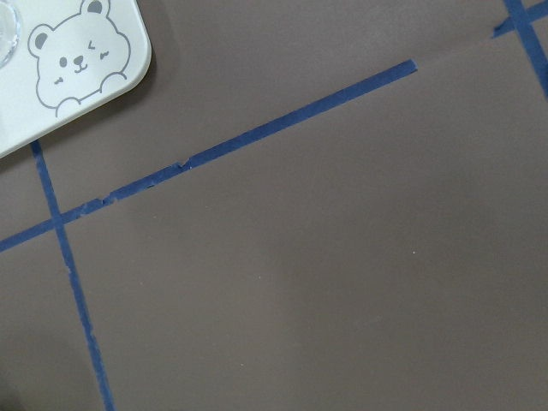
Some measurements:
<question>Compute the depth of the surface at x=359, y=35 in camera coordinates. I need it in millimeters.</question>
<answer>293 millimeters</answer>
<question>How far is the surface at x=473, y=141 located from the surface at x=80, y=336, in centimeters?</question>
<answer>35.3 centimeters</answer>
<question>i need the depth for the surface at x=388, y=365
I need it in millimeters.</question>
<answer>281 millimeters</answer>
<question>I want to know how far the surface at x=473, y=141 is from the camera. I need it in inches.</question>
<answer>10.7 inches</answer>
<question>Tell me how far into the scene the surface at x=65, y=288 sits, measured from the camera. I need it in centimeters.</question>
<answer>35.2 centimeters</answer>
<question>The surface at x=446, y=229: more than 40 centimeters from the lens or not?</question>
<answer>No</answer>
